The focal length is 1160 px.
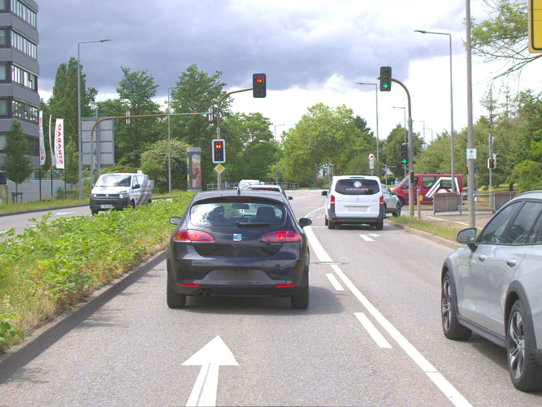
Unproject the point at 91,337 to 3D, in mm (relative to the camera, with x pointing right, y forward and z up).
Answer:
(-1780, 11486, -1318)

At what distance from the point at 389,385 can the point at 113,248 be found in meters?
9.39

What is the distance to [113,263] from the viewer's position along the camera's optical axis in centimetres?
1573

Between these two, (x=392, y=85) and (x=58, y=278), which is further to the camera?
(x=392, y=85)

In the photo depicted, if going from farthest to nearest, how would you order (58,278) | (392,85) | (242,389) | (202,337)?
1. (392,85)
2. (58,278)
3. (202,337)
4. (242,389)

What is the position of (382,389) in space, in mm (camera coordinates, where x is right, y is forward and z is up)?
(843, 8801, -1394)

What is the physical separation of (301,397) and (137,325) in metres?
4.55

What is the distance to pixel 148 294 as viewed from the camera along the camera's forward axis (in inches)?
623

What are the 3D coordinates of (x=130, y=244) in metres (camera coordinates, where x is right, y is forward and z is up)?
(-2.15, 17.76, -0.63)

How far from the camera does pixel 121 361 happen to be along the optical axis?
992 centimetres

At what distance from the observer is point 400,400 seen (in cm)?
835

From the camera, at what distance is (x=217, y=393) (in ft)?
27.9

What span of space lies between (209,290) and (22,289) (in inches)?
84.7

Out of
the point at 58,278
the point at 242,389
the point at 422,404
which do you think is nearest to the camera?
the point at 422,404

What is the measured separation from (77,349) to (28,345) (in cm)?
196

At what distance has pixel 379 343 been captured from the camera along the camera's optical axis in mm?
11222

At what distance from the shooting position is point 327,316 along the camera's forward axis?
535 inches

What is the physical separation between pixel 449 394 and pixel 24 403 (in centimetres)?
307

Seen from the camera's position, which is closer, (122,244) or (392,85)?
(122,244)

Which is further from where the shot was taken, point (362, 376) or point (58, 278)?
point (58, 278)

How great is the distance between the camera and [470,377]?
30.3 feet

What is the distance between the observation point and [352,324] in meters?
12.8

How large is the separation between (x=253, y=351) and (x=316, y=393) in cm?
204
